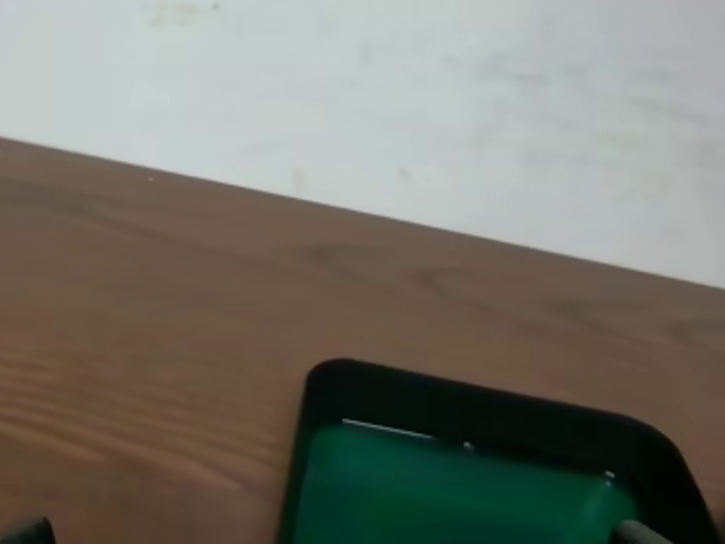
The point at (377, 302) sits 19.4 inches from the camera.
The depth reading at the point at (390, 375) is 14.1 inches.
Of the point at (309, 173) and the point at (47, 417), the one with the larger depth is the point at (309, 173).
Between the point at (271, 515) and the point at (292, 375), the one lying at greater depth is the point at (292, 375).
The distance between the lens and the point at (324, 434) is 13.9 inches.
